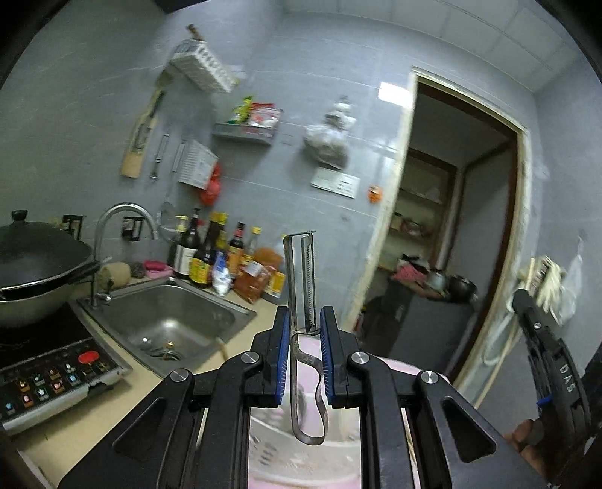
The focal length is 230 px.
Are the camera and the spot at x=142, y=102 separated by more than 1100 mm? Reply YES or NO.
NO.

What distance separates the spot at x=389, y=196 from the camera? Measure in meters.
Approximately 0.835 m.

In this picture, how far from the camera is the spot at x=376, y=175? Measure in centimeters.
Approximately 83.1 cm.

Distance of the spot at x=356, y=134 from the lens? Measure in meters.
Approximately 0.826 m.

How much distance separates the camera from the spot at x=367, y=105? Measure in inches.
Approximately 31.8 in.

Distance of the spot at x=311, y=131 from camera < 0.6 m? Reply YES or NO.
NO.

